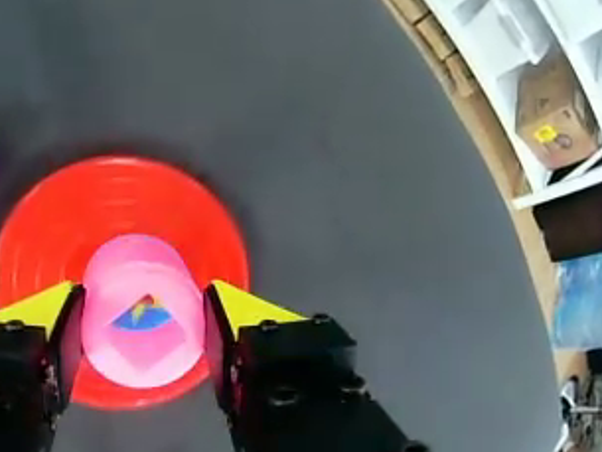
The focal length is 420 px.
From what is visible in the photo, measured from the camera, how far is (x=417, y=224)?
386mm

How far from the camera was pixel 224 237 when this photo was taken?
10.89 inches

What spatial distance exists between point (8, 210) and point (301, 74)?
0.854 feet

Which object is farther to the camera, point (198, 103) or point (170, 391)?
point (198, 103)

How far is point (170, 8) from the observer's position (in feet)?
0.982

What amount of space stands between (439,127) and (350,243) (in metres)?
0.170

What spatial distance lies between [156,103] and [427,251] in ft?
0.907

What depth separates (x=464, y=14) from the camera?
1.367 m

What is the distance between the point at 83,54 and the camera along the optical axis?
26.2cm

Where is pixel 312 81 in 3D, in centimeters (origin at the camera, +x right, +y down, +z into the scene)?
(1.4, -12.3, 35.2)

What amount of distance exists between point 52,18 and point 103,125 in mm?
103

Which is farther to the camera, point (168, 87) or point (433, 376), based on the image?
point (433, 376)

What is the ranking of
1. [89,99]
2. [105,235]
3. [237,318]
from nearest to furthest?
[237,318] → [105,235] → [89,99]

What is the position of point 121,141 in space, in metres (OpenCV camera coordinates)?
(-0.126, -0.059, 0.271)

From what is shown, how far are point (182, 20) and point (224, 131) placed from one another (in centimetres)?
10.2

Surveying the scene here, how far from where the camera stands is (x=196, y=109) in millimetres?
299

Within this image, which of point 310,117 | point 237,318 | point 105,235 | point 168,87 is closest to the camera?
point 237,318

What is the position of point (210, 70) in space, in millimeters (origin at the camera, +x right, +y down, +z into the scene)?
(-69, -123, 309)

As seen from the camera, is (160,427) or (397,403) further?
(397,403)

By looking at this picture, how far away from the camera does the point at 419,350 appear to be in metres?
0.374

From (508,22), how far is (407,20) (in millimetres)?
436

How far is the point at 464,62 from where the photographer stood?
4.865 ft

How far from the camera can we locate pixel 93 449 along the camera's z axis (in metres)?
0.240
